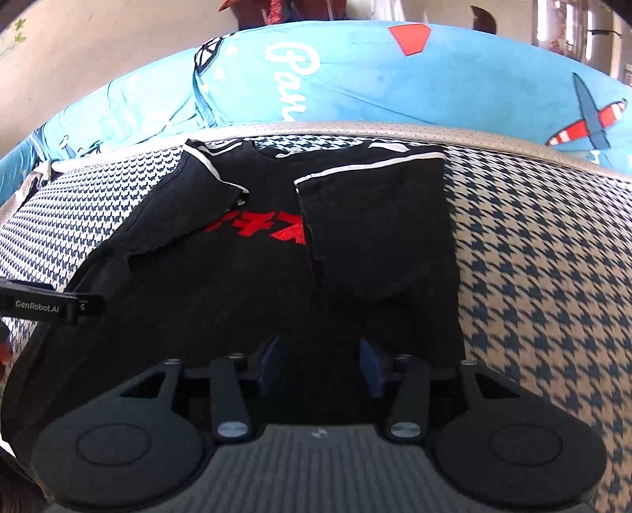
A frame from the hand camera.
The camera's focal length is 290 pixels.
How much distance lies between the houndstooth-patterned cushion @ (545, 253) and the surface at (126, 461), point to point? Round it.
Approximately 29 cm.
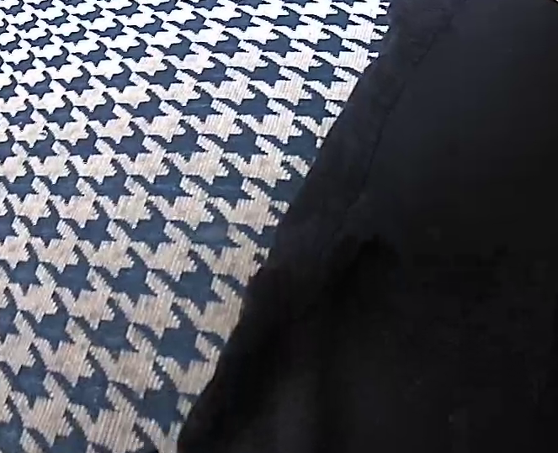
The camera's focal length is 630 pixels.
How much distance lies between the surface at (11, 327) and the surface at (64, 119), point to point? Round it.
Approximately 11 cm.
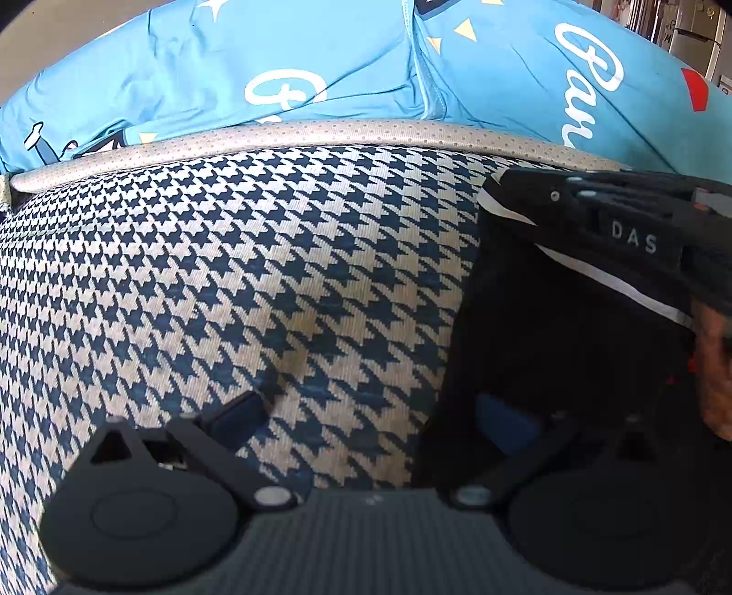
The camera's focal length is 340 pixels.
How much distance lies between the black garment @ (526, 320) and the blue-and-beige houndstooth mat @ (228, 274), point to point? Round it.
Approximately 16 cm.
